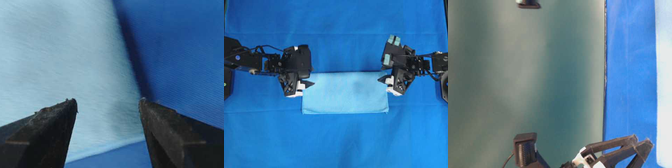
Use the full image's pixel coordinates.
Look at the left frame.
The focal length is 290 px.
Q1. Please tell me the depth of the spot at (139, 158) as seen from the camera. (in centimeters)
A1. 21 centimetres

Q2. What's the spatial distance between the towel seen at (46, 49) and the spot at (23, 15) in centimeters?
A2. 3 centimetres

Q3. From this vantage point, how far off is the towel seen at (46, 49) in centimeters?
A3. 21 centimetres

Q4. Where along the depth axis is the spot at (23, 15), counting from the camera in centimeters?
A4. 21 centimetres

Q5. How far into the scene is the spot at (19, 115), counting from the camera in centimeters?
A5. 21 centimetres

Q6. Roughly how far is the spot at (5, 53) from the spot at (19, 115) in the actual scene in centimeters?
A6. 5 centimetres

